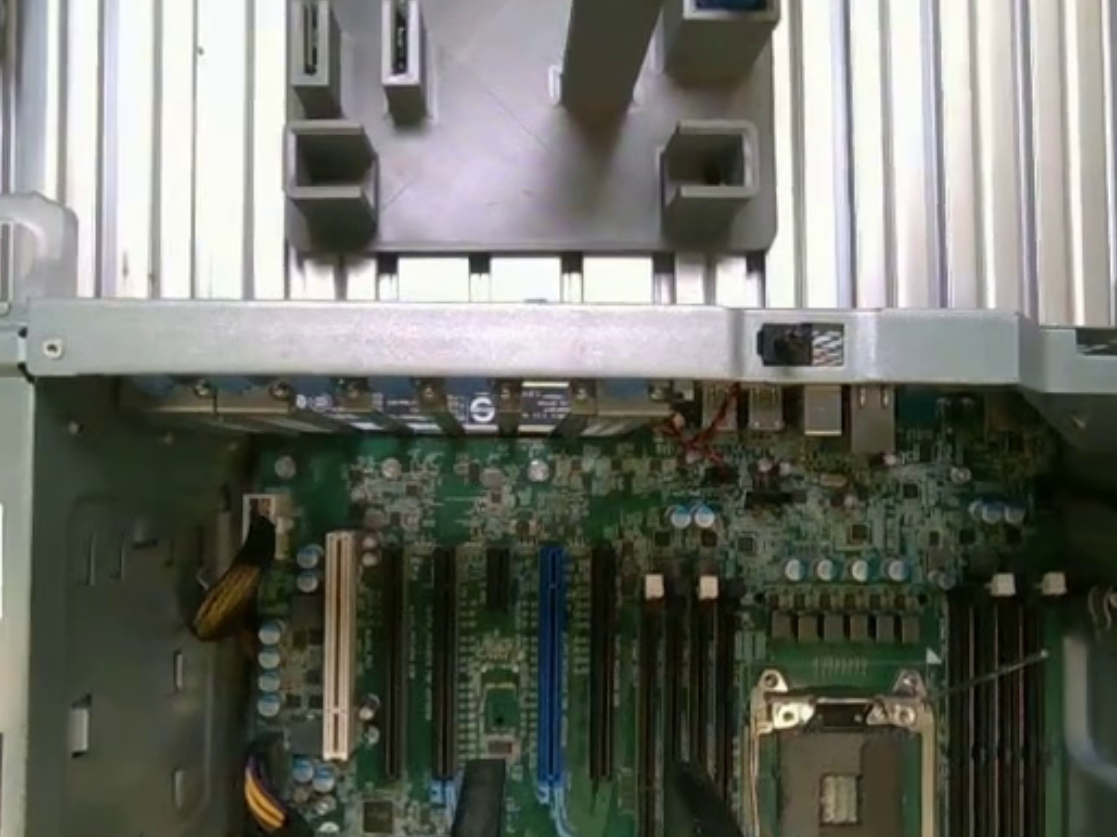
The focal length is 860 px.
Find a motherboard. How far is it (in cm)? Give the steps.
Location: (725, 597)
Opposite edges: (256, 691), (1053, 668)
Size in pixels = sqrt((1053 - 256)^2 + (691 - 668)^2) = 797 px
Physical size ≈ 31.7 cm
Depth = focal length * physical size / size in pixels = 860 * 31.7 / 797 = 34.2 cm
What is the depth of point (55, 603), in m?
0.202
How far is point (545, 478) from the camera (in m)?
0.341
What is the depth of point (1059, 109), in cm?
37.7
